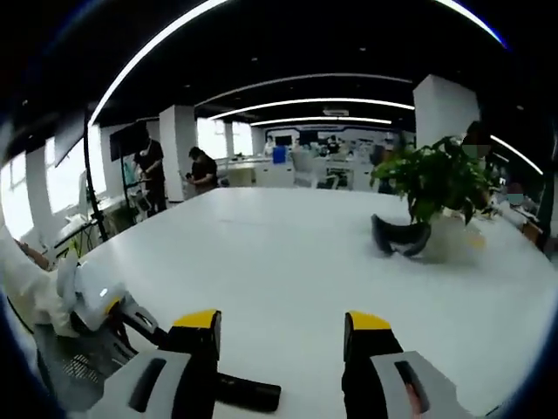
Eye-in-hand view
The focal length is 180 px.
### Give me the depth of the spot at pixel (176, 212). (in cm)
86.7 cm

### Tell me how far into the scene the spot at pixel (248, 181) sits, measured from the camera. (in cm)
380.3 cm

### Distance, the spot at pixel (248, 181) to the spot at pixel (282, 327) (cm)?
377.8 cm

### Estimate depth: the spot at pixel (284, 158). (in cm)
355.7 cm

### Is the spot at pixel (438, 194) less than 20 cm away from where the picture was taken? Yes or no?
No

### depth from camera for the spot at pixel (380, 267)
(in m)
0.371 m

